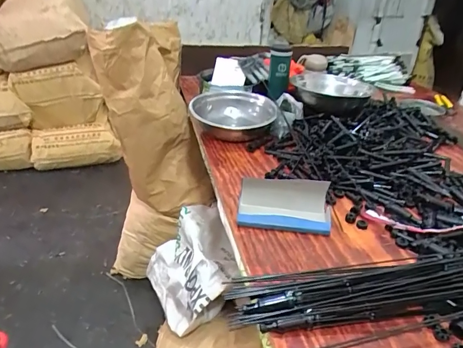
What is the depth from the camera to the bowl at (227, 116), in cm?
101.9
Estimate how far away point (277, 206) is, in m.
0.66
